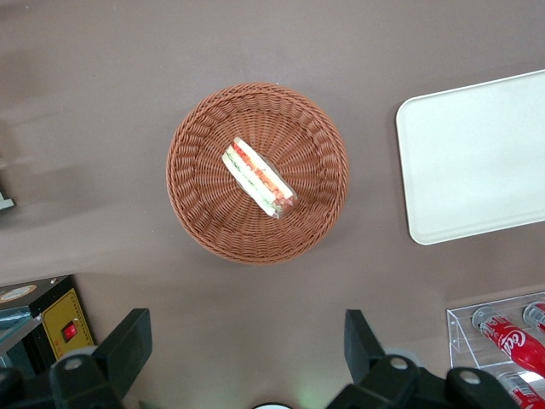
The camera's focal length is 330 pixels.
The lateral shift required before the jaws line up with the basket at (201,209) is 4.5in left.
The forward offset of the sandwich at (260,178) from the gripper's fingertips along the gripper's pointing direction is 13.5in.
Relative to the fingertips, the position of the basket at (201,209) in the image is higher.
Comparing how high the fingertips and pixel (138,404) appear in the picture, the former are higher.
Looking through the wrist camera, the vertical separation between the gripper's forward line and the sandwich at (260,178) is 1.6in up.
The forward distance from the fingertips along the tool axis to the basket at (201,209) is 16.5in.
